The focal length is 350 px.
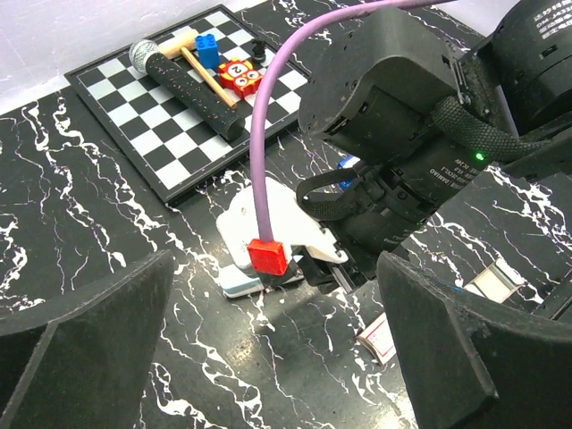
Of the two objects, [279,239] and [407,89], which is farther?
[279,239]

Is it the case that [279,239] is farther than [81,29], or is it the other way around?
[81,29]

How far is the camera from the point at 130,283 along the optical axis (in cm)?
10.7

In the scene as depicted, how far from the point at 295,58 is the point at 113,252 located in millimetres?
446

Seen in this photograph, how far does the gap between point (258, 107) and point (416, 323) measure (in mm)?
118

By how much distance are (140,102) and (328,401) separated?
49.0 cm

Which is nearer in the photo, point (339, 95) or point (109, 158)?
point (339, 95)

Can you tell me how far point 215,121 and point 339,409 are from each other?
0.39m

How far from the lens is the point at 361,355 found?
39.1 cm

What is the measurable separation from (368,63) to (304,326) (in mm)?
314

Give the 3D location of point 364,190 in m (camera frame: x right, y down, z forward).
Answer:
(0.057, -0.018, 0.235)

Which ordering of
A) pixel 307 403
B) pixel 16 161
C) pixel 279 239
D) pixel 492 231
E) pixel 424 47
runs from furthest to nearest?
pixel 16 161 → pixel 492 231 → pixel 307 403 → pixel 279 239 → pixel 424 47

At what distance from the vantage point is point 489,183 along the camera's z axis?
50.5cm

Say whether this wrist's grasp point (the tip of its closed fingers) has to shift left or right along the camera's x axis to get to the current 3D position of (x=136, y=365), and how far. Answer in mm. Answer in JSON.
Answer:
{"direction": "left", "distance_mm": 44}

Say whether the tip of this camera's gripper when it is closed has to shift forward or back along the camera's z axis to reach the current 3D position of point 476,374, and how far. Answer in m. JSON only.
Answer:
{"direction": "back", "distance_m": 0.073}

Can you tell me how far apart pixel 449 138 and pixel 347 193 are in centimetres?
7.8

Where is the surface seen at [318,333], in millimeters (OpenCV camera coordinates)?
(45, 133, 400)

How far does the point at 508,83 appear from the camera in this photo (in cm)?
17.7

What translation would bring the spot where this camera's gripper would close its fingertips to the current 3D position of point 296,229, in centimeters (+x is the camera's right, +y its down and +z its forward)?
(1.2, -1.1, 6.6)

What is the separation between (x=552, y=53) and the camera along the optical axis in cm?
15.6

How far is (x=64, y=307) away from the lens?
0.276ft

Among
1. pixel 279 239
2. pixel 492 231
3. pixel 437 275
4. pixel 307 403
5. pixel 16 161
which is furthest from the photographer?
pixel 16 161

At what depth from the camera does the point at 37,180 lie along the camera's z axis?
0.49 metres

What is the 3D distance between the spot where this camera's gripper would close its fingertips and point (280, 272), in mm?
38

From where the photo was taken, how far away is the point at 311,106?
19.4 cm

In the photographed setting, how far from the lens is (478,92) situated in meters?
0.18

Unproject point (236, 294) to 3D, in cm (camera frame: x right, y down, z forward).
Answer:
(-5.0, 9.0, 40.7)
